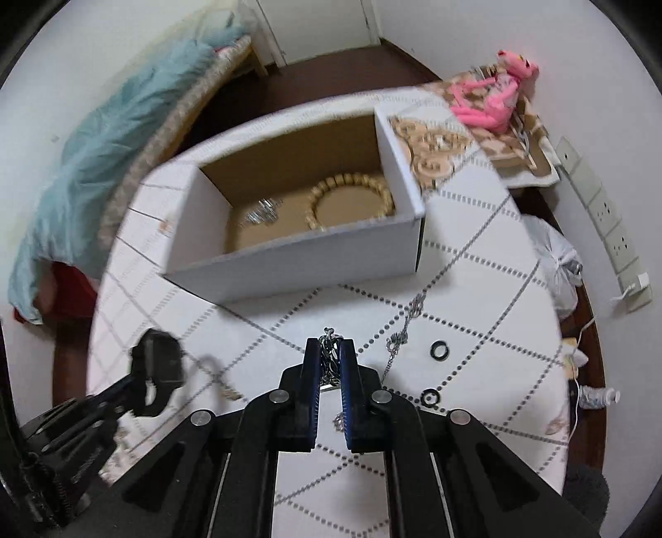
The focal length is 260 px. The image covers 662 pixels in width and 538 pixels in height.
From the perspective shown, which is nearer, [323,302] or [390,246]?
[390,246]

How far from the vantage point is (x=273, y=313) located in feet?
0.660

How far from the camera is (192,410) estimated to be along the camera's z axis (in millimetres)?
183

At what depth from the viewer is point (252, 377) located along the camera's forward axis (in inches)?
7.22

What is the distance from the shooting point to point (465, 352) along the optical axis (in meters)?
0.153

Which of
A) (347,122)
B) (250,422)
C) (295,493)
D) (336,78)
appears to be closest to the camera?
(250,422)

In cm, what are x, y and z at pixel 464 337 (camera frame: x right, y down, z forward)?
(9.4, 3.9, 15.7)

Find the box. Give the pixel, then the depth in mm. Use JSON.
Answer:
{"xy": [297, 265], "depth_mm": 161}

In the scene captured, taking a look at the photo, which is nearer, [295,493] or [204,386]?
[295,493]

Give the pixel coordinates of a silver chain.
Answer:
[329, 343]

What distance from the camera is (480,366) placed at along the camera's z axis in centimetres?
14.6

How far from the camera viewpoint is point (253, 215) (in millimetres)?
248

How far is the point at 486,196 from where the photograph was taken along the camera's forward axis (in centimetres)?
19.4

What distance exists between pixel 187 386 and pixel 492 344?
0.254m

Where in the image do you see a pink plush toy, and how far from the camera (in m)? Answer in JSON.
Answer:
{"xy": [492, 99], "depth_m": 0.397}

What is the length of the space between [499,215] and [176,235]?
27.4 cm

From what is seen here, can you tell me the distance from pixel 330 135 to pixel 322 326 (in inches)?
6.28

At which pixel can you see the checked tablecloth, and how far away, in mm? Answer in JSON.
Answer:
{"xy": [475, 289], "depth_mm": 167}

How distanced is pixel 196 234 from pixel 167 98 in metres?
0.800

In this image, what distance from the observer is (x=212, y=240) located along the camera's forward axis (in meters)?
0.223

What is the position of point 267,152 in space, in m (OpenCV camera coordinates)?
(-0.056, -0.117, 0.205)

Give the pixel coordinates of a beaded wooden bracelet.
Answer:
(352, 194)
